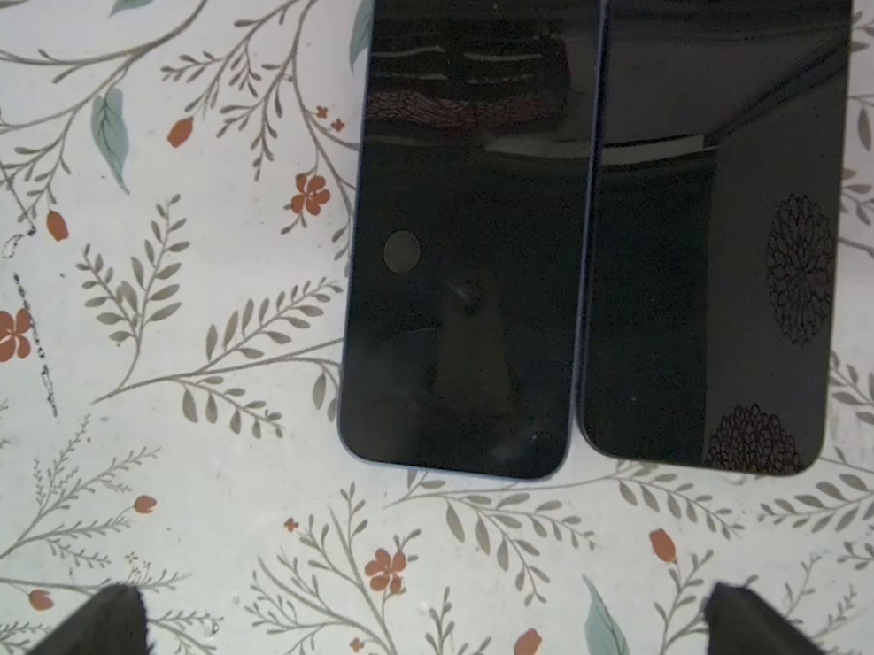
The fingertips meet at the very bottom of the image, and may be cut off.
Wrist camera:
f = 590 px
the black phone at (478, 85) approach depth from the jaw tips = 13 cm.
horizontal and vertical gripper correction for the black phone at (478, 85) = Right 1 cm, up 6 cm.
